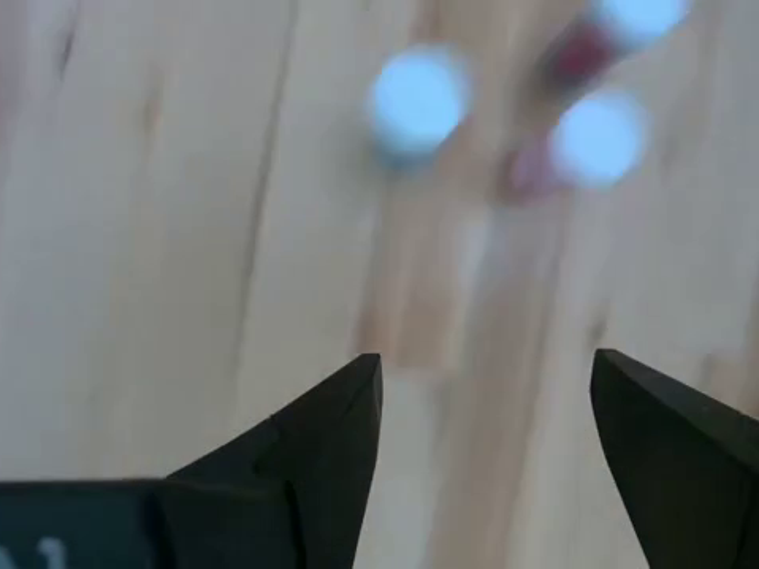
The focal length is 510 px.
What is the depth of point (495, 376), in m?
0.22
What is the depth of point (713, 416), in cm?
7.4
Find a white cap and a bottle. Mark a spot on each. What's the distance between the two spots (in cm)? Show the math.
White cap: pixel (599, 132), depth ≈ 15.2 cm
Bottle: pixel (625, 22), depth ≈ 15.3 cm
Difference across the image ≈ 3.4 cm
Depth difference = 15.3 − 15.2 = 0.1 cm
Straight-line distance = √(difference across the image² + depth difference²) = √(3.4² + 0.1²) = 3.4 cm
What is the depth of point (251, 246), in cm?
19.8
